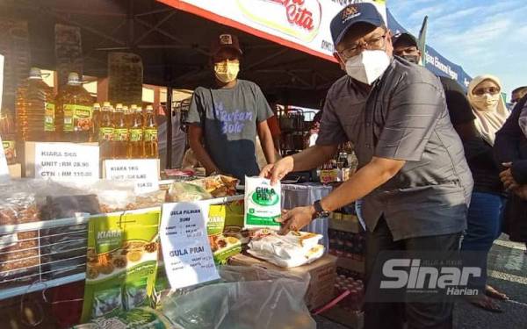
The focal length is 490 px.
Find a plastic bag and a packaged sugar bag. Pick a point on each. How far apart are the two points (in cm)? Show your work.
Plastic bag: pixel (287, 248), depth: about 166.9 cm
Packaged sugar bag: pixel (262, 203), depth: about 165.0 cm
Gap across the image: about 17.8 cm
Depth gap = 166.9 - 165.0 = 1.9 cm
Distance = sqrt(gap across the image^2 + depth gap^2) = sqrt(17.8^2 + 1.9^2) = 17.9 cm
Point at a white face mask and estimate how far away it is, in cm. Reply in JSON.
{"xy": [368, 66], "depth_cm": 152.3}
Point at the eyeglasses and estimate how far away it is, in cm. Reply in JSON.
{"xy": [364, 46], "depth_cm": 155.0}
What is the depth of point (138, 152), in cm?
174.3
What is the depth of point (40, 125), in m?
1.58
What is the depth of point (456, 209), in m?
1.56
